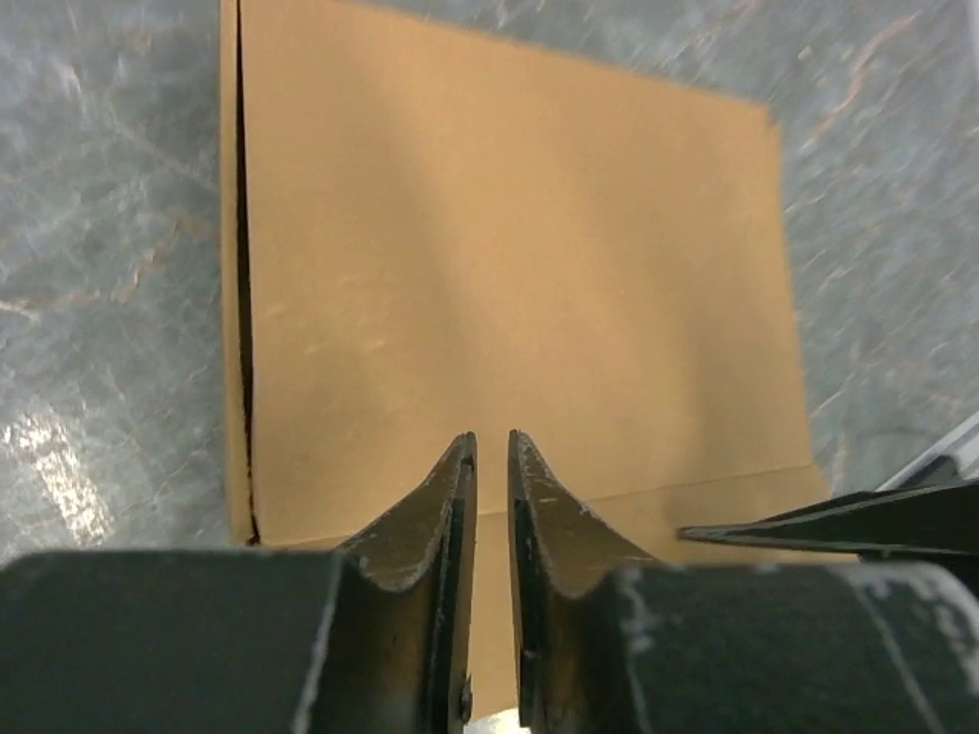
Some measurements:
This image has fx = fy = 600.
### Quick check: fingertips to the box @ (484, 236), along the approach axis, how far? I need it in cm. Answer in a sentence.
The approach depth from the fingertips to the box is about 10.7 cm.

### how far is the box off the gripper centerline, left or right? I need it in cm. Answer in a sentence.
Taken left-right from the claw, the box is located 0.3 cm to the left.

